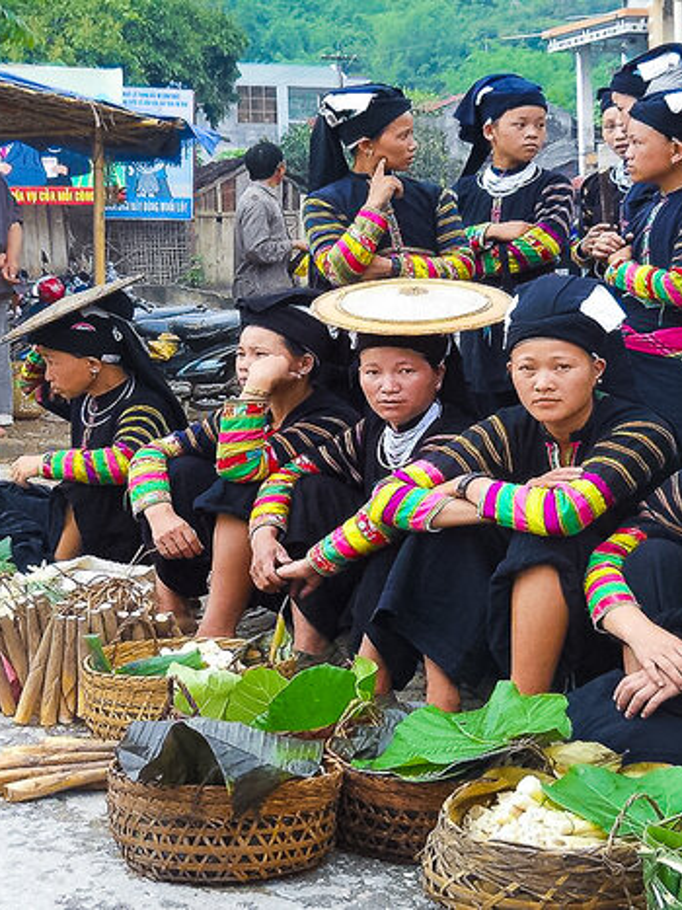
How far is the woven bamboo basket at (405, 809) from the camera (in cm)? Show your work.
Edges: (342, 771), (460, 783)
Actual size ≈ 26.2 cm
Apparent size = √((460 − 342)² + (783 − 771)²) = 119 px
Focal length ≈ 1540 px
Depth = focal length × actual size ÷ apparent size = 1540 × 26.2 ÷ 119 = 339.1 cm
